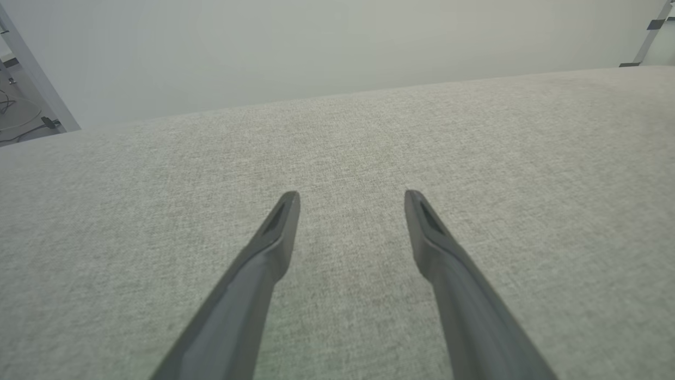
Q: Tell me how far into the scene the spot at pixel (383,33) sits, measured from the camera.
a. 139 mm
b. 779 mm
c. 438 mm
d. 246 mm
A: c
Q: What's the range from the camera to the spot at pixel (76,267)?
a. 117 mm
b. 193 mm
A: a
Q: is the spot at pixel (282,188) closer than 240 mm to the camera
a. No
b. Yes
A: b
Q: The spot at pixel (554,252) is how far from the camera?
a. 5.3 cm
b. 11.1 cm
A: b
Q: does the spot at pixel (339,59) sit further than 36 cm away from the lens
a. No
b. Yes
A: b
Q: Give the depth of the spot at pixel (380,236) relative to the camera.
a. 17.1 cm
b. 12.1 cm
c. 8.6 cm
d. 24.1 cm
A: b
